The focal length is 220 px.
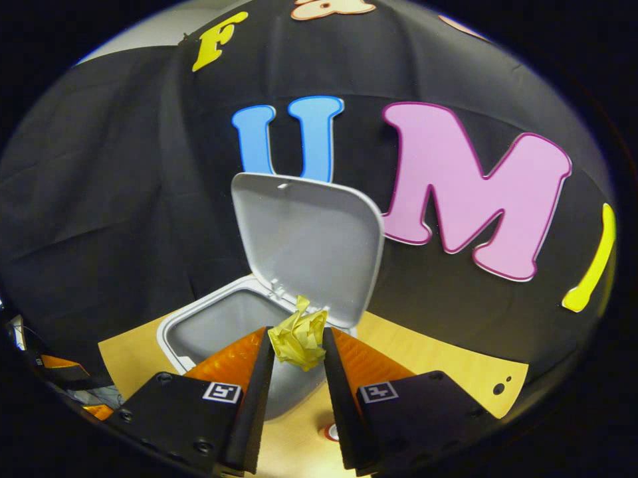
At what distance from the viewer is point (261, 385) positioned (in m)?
0.07

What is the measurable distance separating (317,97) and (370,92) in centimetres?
11.0

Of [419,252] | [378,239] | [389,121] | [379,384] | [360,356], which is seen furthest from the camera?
[419,252]

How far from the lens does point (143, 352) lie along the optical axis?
1.201 ft

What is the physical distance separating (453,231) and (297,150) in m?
0.36

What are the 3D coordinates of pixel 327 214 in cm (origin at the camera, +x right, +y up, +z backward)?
(0.8, 2.5, -18.8)

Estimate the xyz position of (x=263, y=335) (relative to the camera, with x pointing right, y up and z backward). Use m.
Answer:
(-0.035, -0.073, -0.124)

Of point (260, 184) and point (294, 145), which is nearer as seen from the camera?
point (260, 184)

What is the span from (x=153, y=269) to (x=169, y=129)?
71.0cm

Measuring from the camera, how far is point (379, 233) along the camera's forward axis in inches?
6.50

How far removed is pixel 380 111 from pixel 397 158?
98mm

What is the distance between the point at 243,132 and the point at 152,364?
2.526ft

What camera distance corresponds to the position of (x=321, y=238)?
0.21m

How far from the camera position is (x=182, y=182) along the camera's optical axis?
0.57 metres

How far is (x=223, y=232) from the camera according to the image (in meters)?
0.69

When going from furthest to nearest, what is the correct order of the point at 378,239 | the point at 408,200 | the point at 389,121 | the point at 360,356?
the point at 408,200, the point at 389,121, the point at 378,239, the point at 360,356

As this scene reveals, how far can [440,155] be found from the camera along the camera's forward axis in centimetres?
27.0

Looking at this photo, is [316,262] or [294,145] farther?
[294,145]

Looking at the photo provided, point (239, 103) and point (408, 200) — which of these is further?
point (239, 103)

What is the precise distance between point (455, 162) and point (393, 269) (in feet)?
0.93

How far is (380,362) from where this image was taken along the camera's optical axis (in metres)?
0.09

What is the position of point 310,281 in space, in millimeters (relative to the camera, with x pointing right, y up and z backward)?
(-10, -58, -253)

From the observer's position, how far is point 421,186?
0.32 meters
